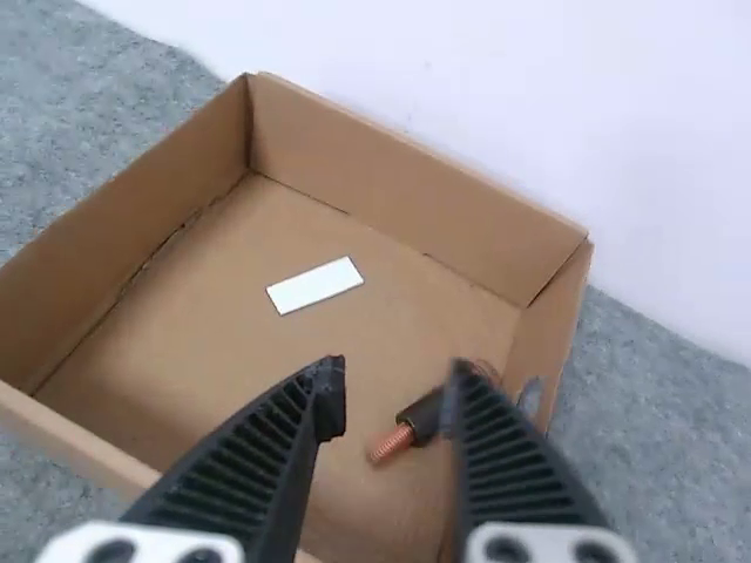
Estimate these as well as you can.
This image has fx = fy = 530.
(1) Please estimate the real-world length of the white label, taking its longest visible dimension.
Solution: 5.0cm
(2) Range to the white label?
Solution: 27.6cm
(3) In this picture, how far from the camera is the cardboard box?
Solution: 28.7cm
